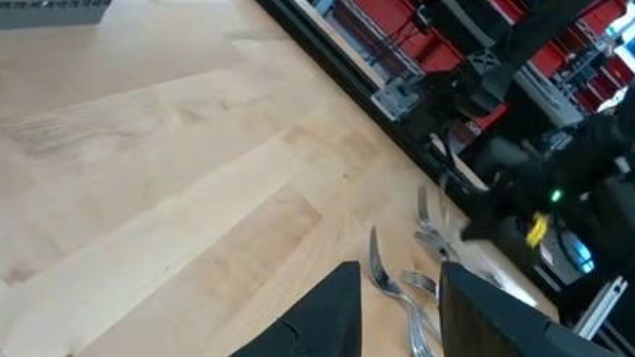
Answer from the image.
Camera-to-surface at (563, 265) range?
~714 millimeters
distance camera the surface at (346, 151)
~577 millimeters
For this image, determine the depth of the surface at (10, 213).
~273 millimeters
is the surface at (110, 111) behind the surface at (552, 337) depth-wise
yes
